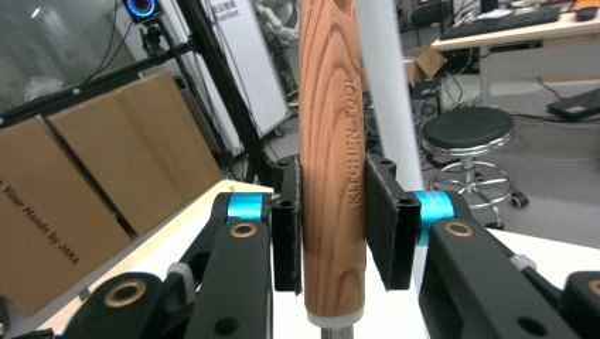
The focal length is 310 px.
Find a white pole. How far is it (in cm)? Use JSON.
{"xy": [388, 85], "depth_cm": 15.6}
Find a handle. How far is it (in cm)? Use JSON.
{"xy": [330, 154], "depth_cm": 9.6}
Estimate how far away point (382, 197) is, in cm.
8.2
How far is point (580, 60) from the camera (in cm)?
141.5
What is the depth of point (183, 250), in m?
0.682
